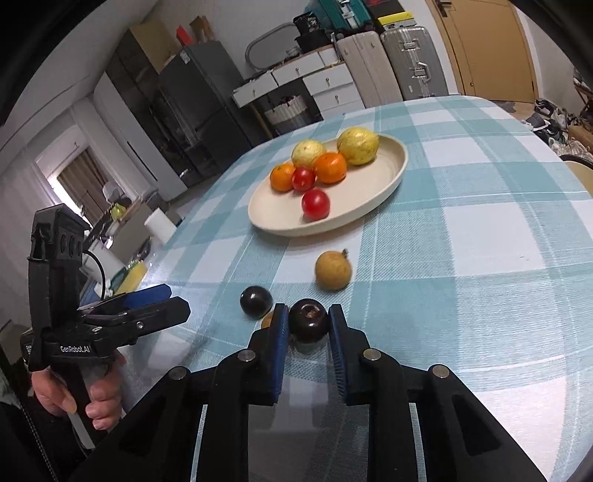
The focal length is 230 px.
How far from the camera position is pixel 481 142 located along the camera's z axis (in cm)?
20.0

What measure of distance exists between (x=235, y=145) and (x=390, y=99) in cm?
140.8

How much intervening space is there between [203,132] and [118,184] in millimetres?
2067

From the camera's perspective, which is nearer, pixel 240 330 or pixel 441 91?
pixel 240 330

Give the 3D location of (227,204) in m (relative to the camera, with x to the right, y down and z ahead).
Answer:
(-0.146, -0.095, 0.392)

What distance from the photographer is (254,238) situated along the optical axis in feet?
0.87

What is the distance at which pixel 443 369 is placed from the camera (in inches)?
2.57

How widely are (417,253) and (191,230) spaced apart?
1.296 feet

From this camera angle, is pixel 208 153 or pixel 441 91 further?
pixel 208 153

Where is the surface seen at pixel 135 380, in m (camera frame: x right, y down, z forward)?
(-0.219, 0.158, 0.194)

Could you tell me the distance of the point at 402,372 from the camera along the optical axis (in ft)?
0.22

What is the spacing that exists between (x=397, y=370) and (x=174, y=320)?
0.13 meters

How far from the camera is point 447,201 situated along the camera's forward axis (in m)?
0.17

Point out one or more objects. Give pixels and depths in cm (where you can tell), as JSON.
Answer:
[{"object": "dark fruit", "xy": [308, 321], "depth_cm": 11.3}, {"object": "plate", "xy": [389, 178]}]

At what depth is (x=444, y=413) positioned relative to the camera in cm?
4.6

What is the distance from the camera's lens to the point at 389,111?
39.0 cm

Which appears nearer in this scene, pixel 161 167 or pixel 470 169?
pixel 470 169

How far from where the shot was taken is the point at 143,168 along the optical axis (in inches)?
96.88
